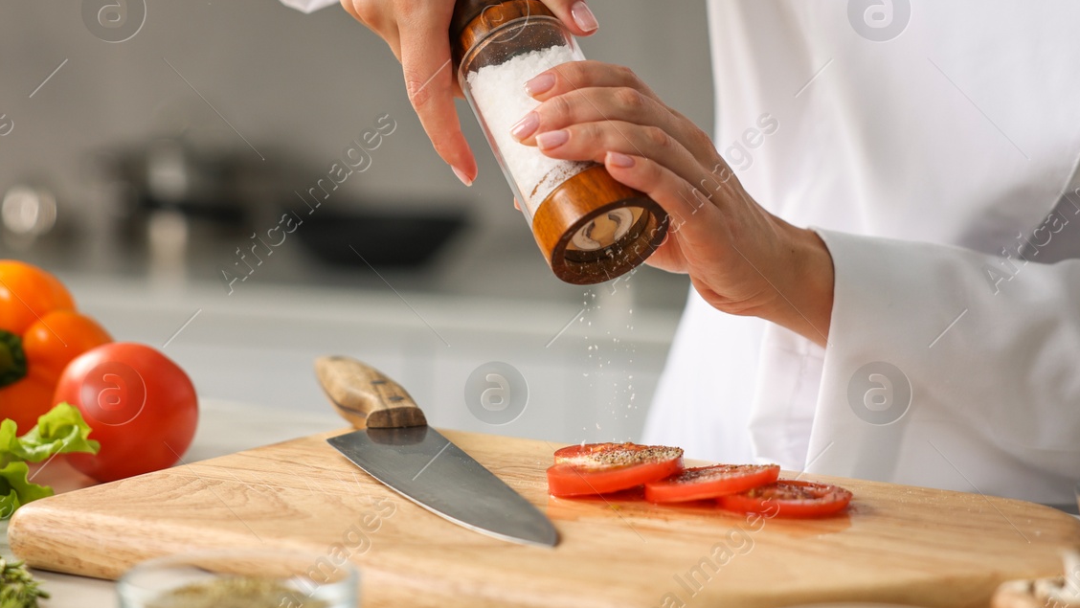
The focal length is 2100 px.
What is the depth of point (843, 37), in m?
1.136
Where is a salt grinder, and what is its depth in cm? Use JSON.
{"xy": [539, 181], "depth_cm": 89.7}
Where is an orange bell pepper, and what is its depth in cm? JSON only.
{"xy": [11, 345], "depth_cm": 108.4}
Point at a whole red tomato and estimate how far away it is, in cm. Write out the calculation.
Location: (129, 409)
Opposite edges: (96, 348), (164, 467)
Apparent span = sqrt((164 - 96)^2 + (467 - 348)^2) = 137 px
Actual span ≈ 6.8 cm
Depth = focal length * actual span / apparent span = 2100 * 6.8 / 137 = 104.2 cm
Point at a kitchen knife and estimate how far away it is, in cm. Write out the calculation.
Location: (424, 457)
Opposite edges: (317, 371), (552, 545)
Apparent span = sqrt((552 - 317)^2 + (545 - 371)^2) = 292 px
Actual span ≈ 13.5 cm
Depth = focal length * actual span / apparent span = 2100 * 13.5 / 292 = 97.1 cm
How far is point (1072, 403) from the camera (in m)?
1.047
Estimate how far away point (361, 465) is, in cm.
95.1
